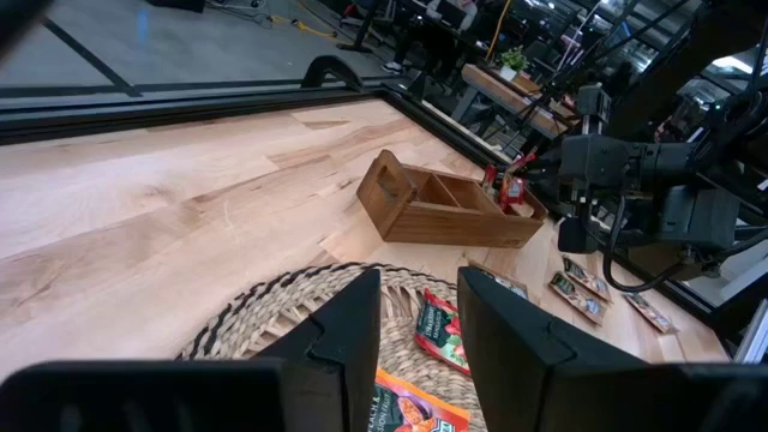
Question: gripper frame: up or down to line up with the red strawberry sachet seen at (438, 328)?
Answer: Down.

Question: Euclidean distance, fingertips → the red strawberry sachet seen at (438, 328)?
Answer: ~0.216 meters.

